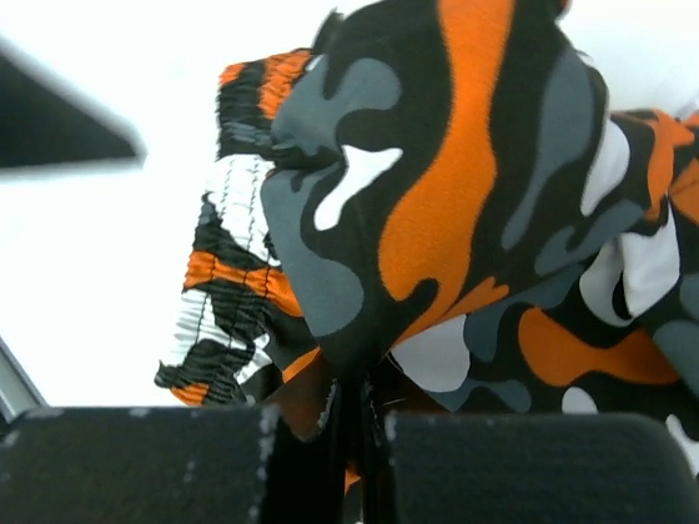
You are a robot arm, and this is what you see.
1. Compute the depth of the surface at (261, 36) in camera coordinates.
0.363 meters
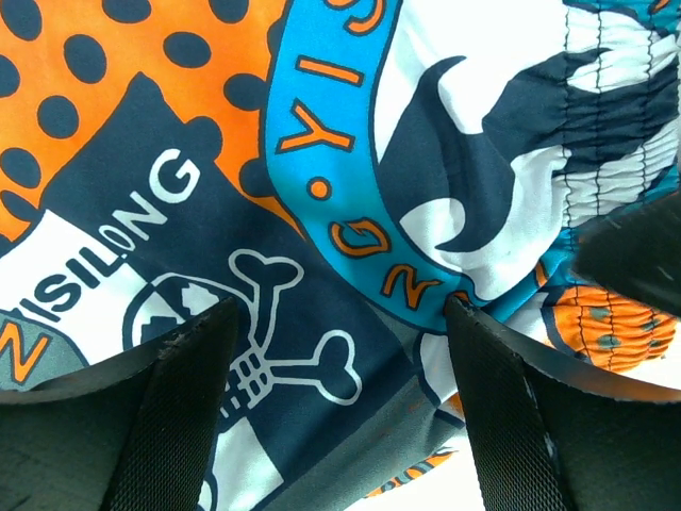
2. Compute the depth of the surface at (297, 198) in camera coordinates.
0.128 meters
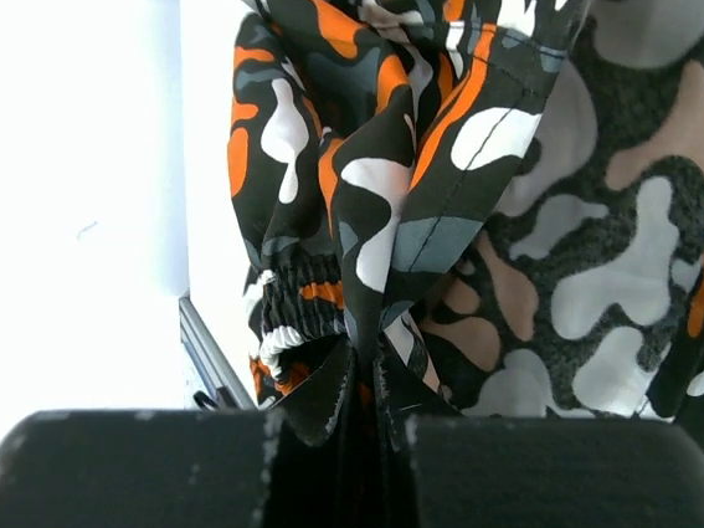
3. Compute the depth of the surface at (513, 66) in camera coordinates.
0.122 meters
